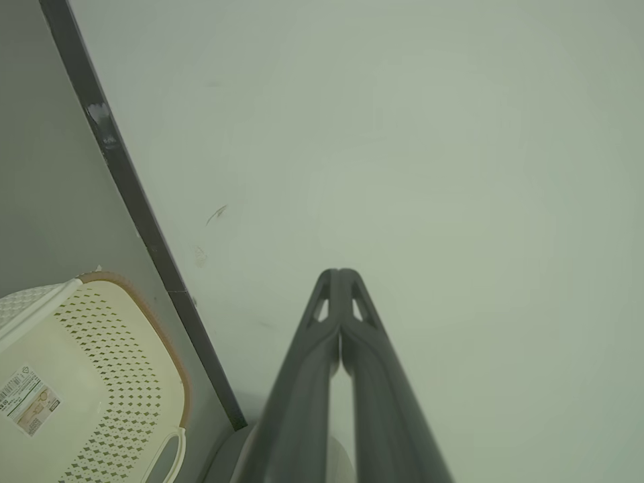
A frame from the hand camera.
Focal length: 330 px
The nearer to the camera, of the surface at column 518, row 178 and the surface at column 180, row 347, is the surface at column 518, row 178.
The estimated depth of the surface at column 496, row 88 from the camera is 15.2 in.
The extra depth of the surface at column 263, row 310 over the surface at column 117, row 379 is 6.2 in.
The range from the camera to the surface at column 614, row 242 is 17.4 in.
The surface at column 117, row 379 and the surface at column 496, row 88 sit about 26.3 in from each other.
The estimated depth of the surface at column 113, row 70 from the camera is 18.6 in.
